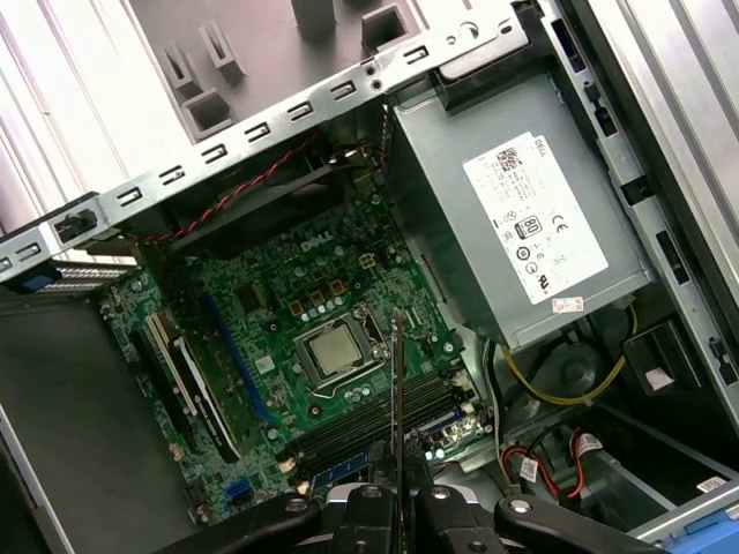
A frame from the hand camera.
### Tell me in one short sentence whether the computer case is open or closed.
The computer case is open, with its insides exposed.

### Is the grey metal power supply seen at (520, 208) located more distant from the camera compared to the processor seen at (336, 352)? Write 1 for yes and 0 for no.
0

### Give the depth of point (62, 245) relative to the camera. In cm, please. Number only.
21

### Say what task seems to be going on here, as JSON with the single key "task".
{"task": "using a gripper to assemble or service the inside of a desktop computer"}

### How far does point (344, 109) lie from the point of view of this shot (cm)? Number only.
21

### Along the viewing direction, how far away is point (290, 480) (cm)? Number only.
36

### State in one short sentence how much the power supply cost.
I can't tell from the photo what the power supply cost.

